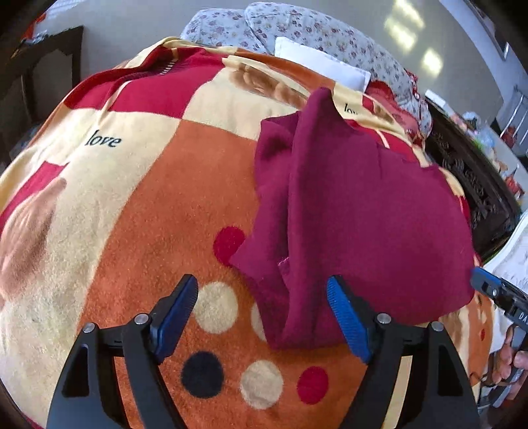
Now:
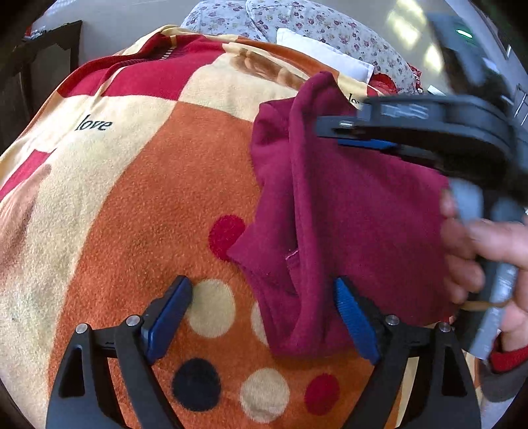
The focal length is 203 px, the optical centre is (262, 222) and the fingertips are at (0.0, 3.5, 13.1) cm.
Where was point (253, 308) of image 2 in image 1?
[253, 307]
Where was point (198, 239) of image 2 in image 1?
[204, 247]
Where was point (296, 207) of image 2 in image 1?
[288, 220]
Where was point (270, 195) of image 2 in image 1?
[266, 208]
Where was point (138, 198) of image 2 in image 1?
[150, 212]
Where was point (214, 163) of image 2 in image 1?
[217, 179]
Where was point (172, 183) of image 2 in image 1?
[180, 198]
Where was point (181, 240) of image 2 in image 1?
[189, 249]
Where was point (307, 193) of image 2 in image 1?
[300, 205]
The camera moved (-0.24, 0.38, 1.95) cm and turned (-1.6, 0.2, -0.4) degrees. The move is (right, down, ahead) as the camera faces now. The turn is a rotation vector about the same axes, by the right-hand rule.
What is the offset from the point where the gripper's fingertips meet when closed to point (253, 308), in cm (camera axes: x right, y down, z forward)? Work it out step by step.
Same point in image 1: (253, 307)
Lens distortion: small
Without the rotation = (253, 307) rotated by (1.6, -0.2, 0.4) degrees = (252, 300)
Shift in y = 300 - 308 = -8 px, too small to triangulate
Depth by eye ≈ 11.6 cm
Right of the camera ≈ -0.6 cm
Down from the camera ≈ 5.2 cm
Offset = (right, down, depth) - fingertips = (-0.6, 5.2, 11.6) - (0.0, 3.5, 13.1) = (-0.6, 1.7, -1.5) cm
Would closing now pinch that exact spot? maybe
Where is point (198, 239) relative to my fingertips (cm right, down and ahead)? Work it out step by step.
Same point in image 1: (204, 247)
Lens distortion: small
Without the rotation = (204, 247) rotated by (1.6, -0.2, 0.4) degrees = (203, 241)
Shift in x = 203 - 198 = 5 px, too small to triangulate
Depth by eye ≈ 12.4 cm
Right of the camera ≈ -4.1 cm
Down from the camera ≈ 1.1 cm
Offset = (right, down, depth) - fingertips = (-4.1, 1.1, 12.4) - (0.0, 3.5, 13.1) = (-4.1, -2.4, -0.7) cm
Would closing now pinch that exact spot? no
